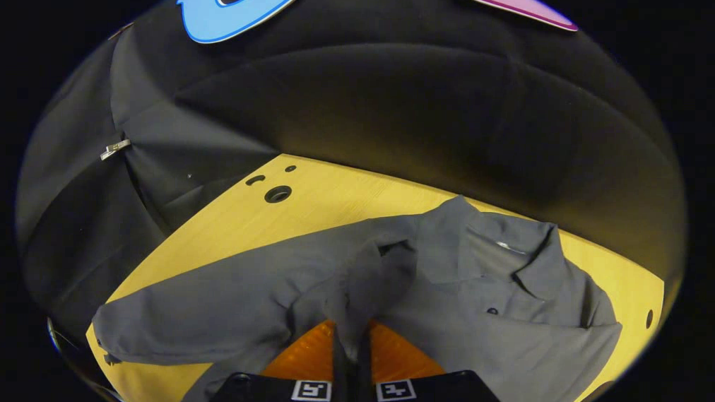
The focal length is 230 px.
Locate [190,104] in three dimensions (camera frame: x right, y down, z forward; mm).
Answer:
(-458, -329, 451)

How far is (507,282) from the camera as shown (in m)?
0.218

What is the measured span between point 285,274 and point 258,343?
0.328ft

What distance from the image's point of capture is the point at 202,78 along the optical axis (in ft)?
1.107

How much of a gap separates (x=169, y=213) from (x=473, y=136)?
93.4 centimetres

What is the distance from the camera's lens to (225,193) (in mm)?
460

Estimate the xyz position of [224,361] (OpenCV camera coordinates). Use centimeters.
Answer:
(-13.8, 18.4, 14.5)

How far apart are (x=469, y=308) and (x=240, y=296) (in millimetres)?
267

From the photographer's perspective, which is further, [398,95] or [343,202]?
[343,202]

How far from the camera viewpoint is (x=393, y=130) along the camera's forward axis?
1.015 ft

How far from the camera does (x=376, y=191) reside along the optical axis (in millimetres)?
397

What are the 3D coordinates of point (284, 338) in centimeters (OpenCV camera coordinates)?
(-7.1, 15.0, 17.4)

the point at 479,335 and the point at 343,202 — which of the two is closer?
the point at 479,335

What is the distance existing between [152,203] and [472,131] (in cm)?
96.2

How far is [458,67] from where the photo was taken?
0.176 meters

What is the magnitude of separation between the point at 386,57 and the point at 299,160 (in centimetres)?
37.8

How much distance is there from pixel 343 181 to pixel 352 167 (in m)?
0.056

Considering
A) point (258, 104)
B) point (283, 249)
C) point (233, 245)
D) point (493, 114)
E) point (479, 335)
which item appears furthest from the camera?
point (258, 104)

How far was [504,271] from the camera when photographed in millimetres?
230

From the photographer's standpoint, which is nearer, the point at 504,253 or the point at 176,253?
the point at 504,253

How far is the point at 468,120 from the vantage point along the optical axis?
231mm

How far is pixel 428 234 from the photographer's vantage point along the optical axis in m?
0.293

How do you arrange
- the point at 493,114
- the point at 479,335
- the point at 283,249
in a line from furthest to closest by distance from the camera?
the point at 283,249
the point at 493,114
the point at 479,335
